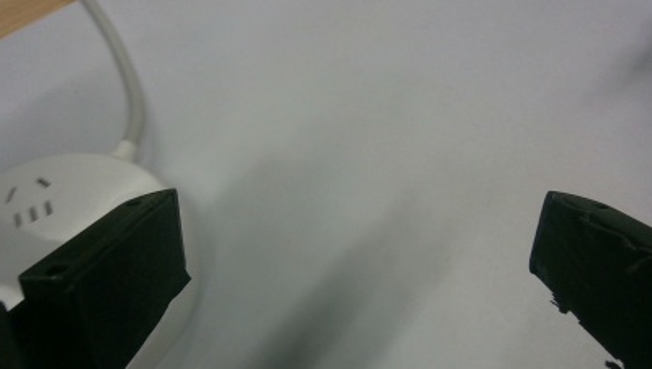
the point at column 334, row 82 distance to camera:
23.7 centimetres
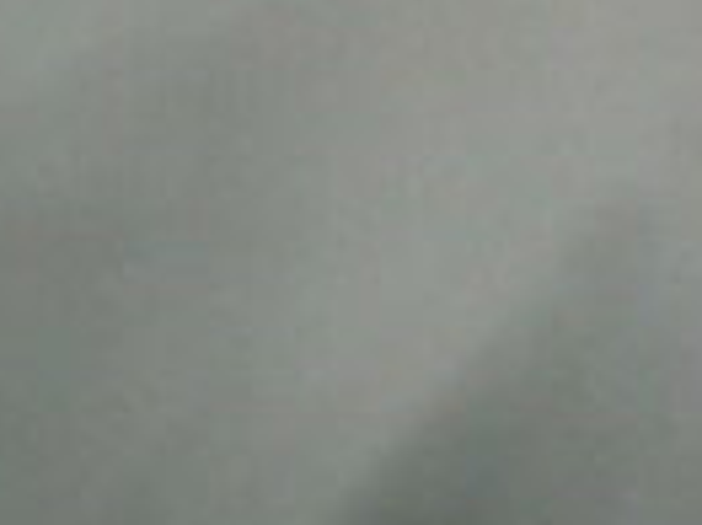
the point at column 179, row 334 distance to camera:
14.9 centimetres
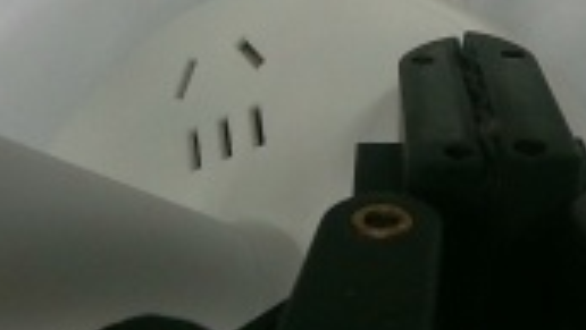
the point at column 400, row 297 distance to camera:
6.0 centimetres
